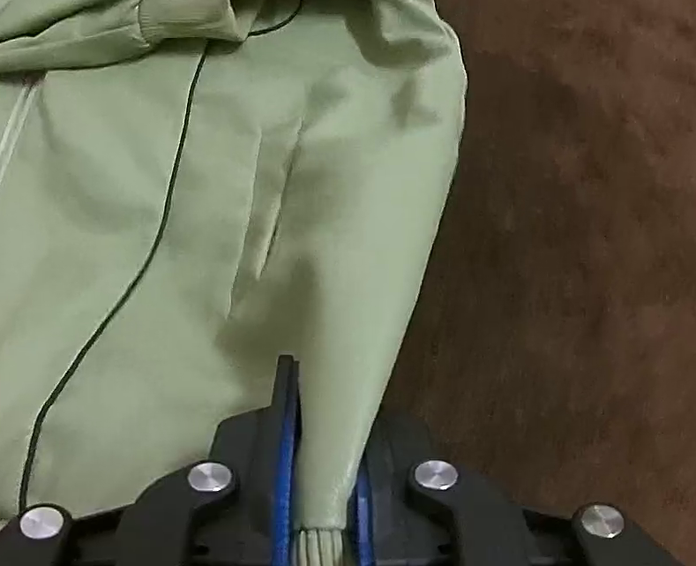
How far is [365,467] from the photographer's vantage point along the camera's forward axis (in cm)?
9.5

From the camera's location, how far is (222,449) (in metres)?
0.093

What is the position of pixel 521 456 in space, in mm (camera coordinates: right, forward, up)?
(83, 240, -83)

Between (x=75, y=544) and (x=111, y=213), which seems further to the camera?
(x=111, y=213)

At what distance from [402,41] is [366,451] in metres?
0.239

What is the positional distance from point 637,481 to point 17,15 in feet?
1.518

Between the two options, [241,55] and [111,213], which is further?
[241,55]

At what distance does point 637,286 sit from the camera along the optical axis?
0.262 meters

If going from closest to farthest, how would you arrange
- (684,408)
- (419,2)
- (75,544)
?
(75,544) → (684,408) → (419,2)

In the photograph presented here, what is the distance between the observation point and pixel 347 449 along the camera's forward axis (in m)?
0.099

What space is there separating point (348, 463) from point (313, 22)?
0.273 m

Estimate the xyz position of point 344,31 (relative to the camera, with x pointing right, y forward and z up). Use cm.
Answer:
(-0.1, 29.2, 14.5)

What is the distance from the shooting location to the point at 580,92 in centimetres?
29.4

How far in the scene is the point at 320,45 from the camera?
290 millimetres

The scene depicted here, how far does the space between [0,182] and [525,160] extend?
0.304m

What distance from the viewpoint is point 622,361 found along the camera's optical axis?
0.828 ft

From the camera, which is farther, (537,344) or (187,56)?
(187,56)

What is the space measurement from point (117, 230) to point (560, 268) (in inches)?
8.97

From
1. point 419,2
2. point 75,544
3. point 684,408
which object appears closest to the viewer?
point 75,544

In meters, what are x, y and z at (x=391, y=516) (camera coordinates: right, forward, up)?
(0.007, 0.082, -0.038)

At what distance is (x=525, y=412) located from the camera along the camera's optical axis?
0.247 m

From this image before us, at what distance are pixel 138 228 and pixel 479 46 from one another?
0.745 ft

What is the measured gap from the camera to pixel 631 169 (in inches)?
11.03
